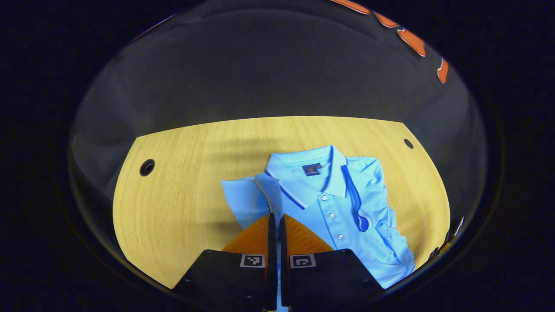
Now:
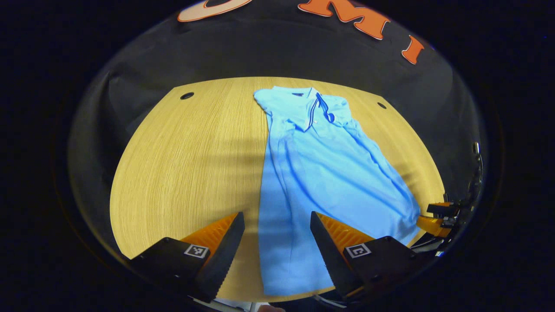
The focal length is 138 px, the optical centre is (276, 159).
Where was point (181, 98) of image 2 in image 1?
[141, 172]
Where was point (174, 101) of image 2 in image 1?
[135, 176]
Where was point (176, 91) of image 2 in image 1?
[136, 150]
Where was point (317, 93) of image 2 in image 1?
[342, 163]
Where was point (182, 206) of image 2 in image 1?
out of view
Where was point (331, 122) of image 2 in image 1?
[362, 230]
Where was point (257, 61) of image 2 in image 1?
[236, 96]
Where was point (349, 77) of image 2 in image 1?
[375, 107]
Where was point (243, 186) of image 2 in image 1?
out of view
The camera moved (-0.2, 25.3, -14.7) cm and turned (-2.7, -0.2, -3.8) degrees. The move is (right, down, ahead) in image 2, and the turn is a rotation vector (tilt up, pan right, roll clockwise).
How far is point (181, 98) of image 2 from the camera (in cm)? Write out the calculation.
Match in image 1: (141, 172)
Lens distortion: too large to triangulate
Depth by eye ≈ 38.2 cm
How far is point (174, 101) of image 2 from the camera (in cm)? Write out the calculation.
Match in image 1: (135, 176)
Lens distortion: too large to triangulate
Depth by eye ≈ 37.0 cm
